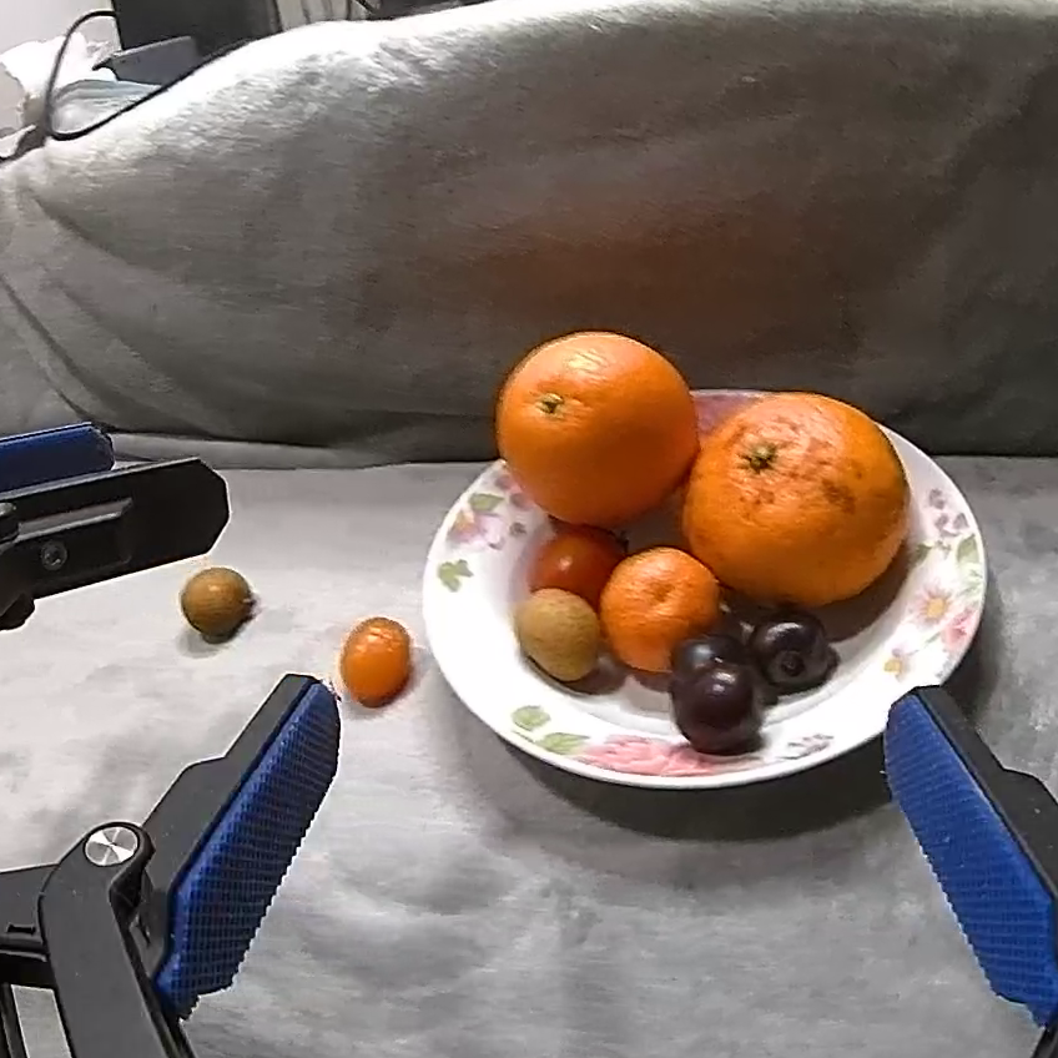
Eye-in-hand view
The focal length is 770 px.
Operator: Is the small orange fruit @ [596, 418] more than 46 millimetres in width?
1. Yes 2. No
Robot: 1. Yes
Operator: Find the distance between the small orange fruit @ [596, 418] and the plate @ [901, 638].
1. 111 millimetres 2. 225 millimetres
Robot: 1. 111 millimetres
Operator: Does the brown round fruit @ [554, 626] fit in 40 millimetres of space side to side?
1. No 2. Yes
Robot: 2. Yes
